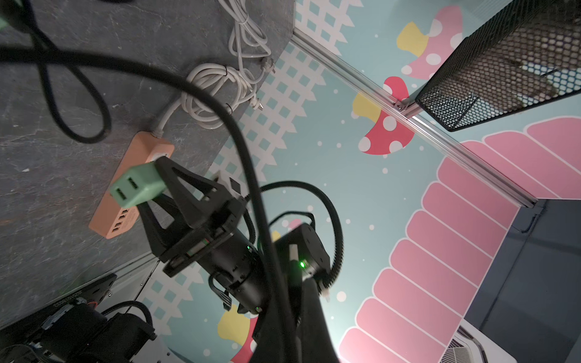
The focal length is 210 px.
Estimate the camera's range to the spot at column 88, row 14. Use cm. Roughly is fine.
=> about 17 cm
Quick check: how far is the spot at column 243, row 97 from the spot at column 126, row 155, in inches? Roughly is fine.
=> about 10 in
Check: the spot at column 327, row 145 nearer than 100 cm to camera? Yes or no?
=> yes
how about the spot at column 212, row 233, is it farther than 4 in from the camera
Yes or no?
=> yes
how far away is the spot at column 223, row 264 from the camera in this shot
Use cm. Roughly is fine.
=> about 24 cm
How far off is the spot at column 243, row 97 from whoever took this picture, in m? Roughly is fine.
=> about 0.45 m
